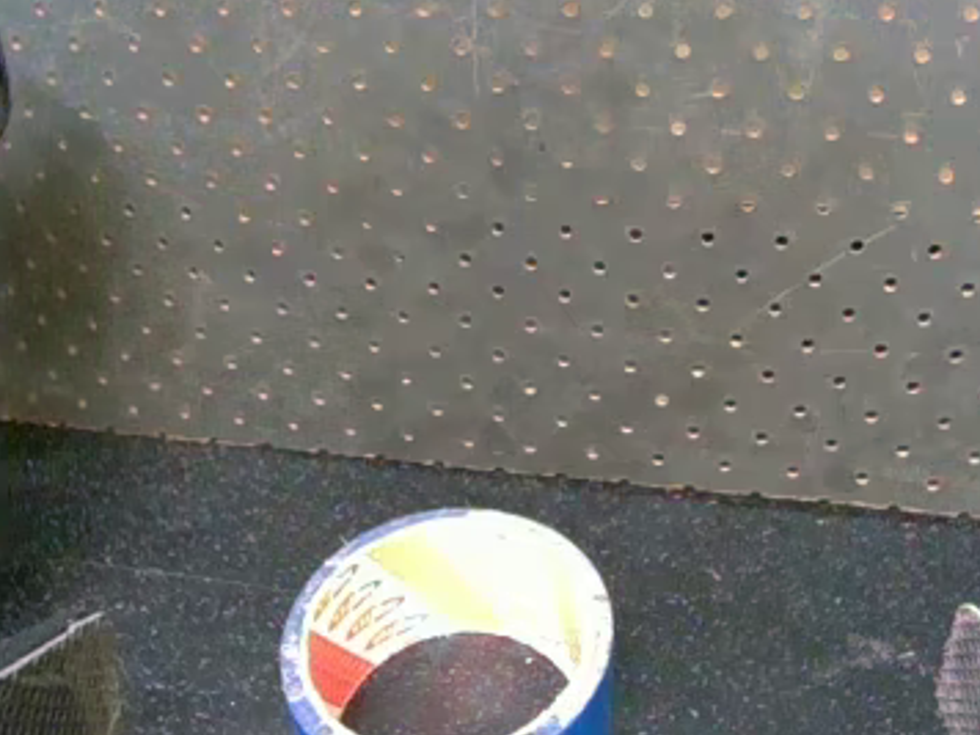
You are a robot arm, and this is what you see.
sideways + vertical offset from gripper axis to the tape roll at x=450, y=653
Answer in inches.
1.2 left / 6.1 down
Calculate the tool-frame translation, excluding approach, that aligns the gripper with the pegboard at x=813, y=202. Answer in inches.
3.7 right / 1.2 down
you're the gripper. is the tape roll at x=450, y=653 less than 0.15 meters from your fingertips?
no
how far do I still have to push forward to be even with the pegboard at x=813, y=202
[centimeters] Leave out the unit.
22.8
